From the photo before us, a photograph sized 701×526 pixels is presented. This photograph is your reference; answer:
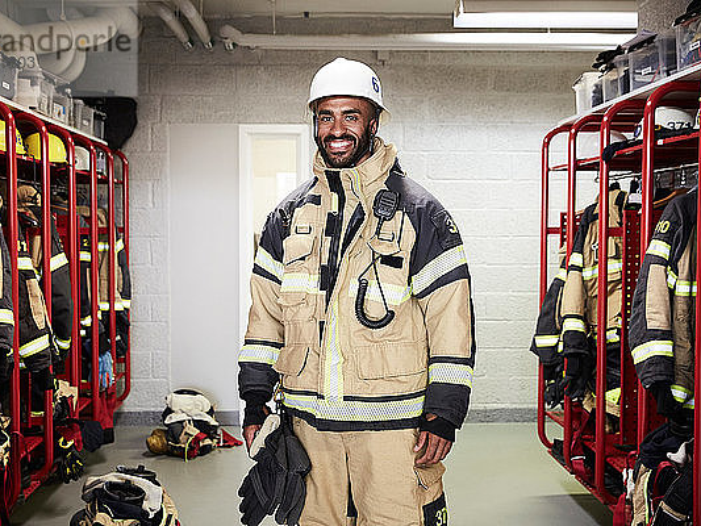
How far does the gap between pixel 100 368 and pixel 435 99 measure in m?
3.07

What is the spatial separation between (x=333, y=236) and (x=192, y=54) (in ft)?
12.5

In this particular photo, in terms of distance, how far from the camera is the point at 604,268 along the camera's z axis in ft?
12.3

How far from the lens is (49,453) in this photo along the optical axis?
4.07 meters

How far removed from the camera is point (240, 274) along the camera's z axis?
6075 mm

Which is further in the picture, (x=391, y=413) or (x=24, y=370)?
(x=24, y=370)

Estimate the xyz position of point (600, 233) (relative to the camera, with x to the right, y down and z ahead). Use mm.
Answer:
(1128, -134, 3791)

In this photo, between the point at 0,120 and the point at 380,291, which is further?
the point at 0,120

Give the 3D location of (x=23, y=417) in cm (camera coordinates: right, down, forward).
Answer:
(-162, 76, 409)

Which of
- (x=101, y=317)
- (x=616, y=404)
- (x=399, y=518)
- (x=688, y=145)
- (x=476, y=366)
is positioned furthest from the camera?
(x=476, y=366)

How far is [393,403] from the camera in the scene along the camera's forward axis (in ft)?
8.64

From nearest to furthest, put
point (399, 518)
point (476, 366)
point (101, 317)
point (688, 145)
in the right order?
point (399, 518) → point (688, 145) → point (101, 317) → point (476, 366)

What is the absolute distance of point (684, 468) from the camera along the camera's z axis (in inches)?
116

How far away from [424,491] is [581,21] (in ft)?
9.85

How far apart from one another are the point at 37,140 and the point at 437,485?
3.01 m

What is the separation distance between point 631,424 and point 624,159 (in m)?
1.27

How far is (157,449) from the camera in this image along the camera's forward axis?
17.4 feet

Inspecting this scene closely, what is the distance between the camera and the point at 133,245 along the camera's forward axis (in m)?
6.13

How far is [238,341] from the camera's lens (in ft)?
20.0

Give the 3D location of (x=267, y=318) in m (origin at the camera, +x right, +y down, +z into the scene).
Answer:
(-0.29, 0.19, 2.88)

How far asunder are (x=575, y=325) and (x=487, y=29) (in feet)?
8.38

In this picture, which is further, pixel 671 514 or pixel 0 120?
pixel 0 120

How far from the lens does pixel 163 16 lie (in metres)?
5.15
